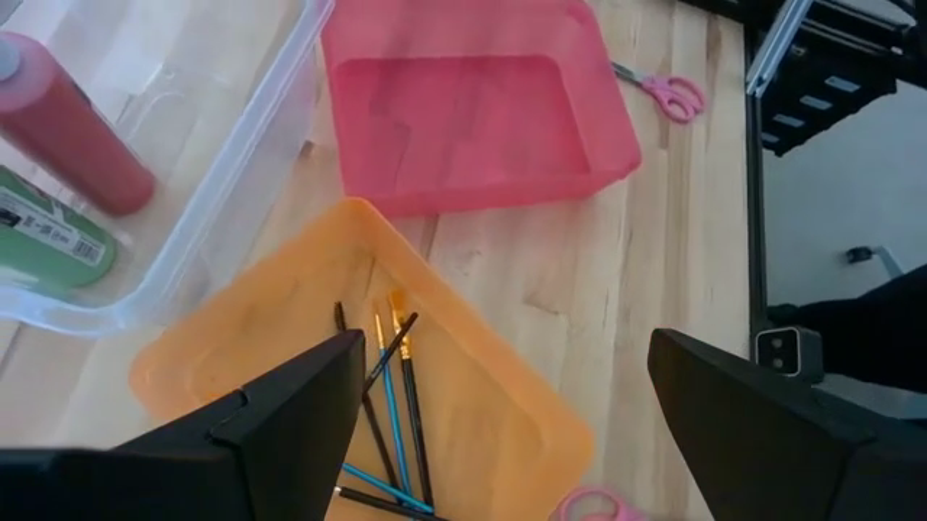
1. Which side would I find the green bottle near [55, 246] on relative to my fingers, left or right?
Left.
2. In the gripper's frame of reference, is the pink-red bottle near [52, 125] up or down from the jaws' axis, and how much? (Unit: mm)
41 mm up.
3. How far laterally do the gripper fingers have to travel to be aligned with the pink-red bottle near [52, 125]? (Unit: mm)
236 mm to the left.
